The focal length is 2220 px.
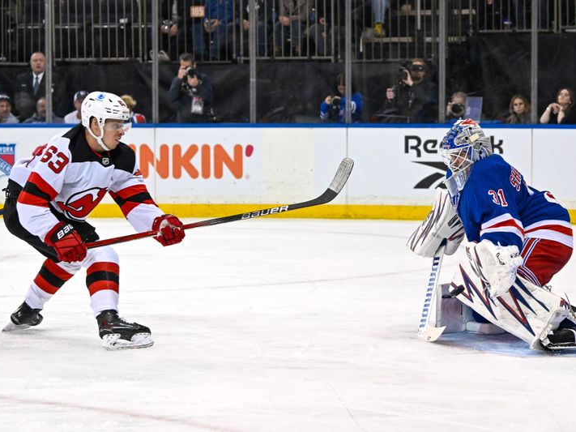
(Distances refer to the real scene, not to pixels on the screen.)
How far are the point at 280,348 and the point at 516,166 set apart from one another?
401 inches

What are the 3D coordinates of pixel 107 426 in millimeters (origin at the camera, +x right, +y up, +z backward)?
(-471, -549, -5800)

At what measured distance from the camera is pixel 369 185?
1853cm

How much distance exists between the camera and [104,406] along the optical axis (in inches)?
246

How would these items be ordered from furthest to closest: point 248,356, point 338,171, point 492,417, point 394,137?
1. point 394,137
2. point 338,171
3. point 248,356
4. point 492,417

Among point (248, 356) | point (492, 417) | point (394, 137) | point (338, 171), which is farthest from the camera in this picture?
point (394, 137)

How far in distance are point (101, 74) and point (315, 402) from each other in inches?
541

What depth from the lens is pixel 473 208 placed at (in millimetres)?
7789

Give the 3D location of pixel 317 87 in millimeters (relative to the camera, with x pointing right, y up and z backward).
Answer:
(259, 1108, -19249)

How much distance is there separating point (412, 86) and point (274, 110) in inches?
49.5

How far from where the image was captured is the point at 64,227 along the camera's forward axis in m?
7.89

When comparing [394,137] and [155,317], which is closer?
[155,317]

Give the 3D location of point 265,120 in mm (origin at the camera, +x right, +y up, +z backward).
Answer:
(-195, 823, -19142)

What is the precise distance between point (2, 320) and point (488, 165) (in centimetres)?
245

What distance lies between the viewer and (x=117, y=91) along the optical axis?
19713 millimetres

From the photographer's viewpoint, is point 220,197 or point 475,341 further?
point 220,197

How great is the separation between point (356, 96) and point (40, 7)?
2870mm

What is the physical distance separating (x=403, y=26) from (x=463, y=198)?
11.0 m

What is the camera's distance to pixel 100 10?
19.6m

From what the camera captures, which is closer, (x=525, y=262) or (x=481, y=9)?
(x=525, y=262)

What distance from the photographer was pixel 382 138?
60.8ft

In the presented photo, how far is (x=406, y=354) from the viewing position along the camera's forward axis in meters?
7.77

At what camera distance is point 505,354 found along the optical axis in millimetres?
7722
